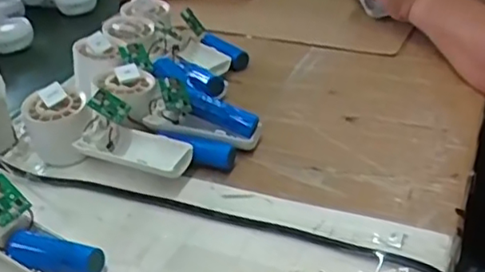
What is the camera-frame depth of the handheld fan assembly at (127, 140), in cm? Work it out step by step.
Edge pixels: (24, 125), (233, 147)
Actual size across the line of sight ≈ 18.1 cm
Size in the image = √((233 - 24)² + (147 - 125)²) = 210 px
Focal length ≈ 620 px
Distance = focal length × actual size / size in the image = 620 × 18.1 / 210 = 53.4 cm
